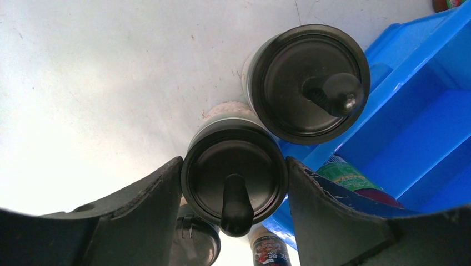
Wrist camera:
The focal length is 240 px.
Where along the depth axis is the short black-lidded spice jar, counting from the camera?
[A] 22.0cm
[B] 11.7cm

B

